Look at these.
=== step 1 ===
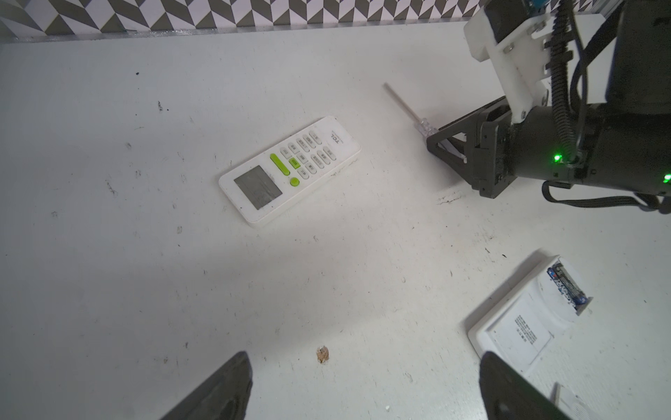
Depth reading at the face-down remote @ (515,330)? About 22.3 cm
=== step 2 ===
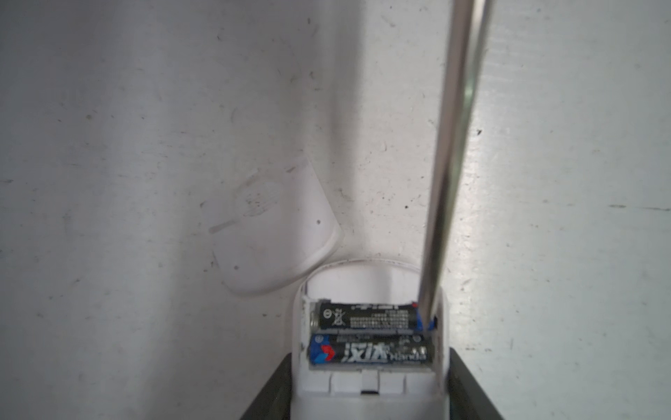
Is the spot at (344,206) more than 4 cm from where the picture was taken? Yes
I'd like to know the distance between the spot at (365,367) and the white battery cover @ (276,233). About 5.8 cm
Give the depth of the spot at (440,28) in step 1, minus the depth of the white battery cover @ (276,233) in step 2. 31.7 cm
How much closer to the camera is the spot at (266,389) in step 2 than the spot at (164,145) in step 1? 16.8 cm
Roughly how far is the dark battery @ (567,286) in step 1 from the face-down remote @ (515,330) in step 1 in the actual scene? About 8.4 cm
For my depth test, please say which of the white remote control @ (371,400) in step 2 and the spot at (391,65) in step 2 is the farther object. The spot at (391,65) in step 2
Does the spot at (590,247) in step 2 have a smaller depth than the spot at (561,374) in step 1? Yes
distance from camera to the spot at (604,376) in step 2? About 9.4 cm
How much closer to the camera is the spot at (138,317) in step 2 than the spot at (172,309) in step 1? 8.7 cm
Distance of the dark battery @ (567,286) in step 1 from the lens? About 25.1 cm
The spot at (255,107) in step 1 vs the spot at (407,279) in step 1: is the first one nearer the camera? No
